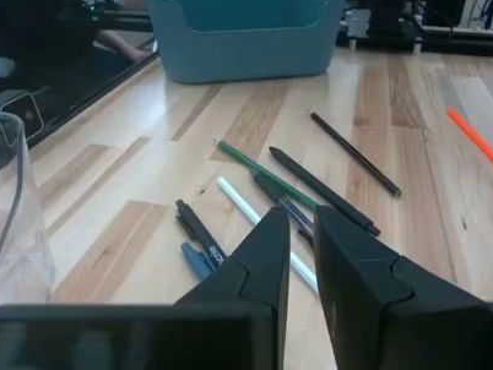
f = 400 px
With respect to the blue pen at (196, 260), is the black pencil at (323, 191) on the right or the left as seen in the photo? right
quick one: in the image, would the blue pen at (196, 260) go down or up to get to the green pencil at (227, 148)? up
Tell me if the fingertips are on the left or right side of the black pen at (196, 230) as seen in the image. right
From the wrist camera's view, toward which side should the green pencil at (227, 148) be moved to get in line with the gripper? right
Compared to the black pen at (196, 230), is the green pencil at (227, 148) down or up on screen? up
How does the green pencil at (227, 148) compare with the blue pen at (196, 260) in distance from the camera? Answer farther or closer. farther
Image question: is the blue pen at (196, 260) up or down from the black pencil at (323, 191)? down
